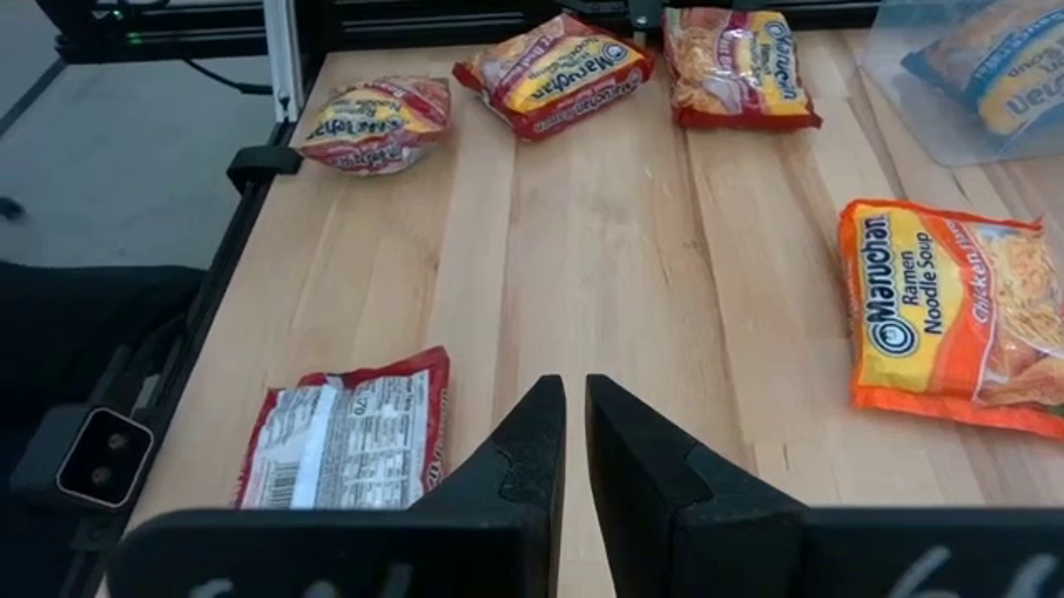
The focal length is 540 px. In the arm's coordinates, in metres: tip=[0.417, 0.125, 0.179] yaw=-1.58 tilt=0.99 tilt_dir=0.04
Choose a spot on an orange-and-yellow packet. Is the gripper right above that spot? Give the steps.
Orange-and-yellow packet: at (951, 274)
Spot straight below the gripper: (580, 569)
Gap right in the image ≈ 0.216 m
Gap up in the image ≈ 0.141 m
Image right, in the arm's axes = (cos(yaw), sin(yaw)) = (cos(-1.58), sin(-1.58)) = (-0.009, -1.000)
Image up, in the arm's axes = (-sin(yaw), cos(yaw)) = (1.000, -0.009)
Move = gap right · image right + gap up · image up = 0.216 · (-0.009, -1.000) + 0.141 · (1.000, -0.009) = (0.139, -0.217) m
New position = tip + move = (0.417, 0.125) + (0.139, -0.217) = (0.556, -0.092) m
Length of the move = √(0.139² + (-0.217)²) = 0.258 m
Lined up (within 0.02 m)? 0.258 ≥ 0.02, so no
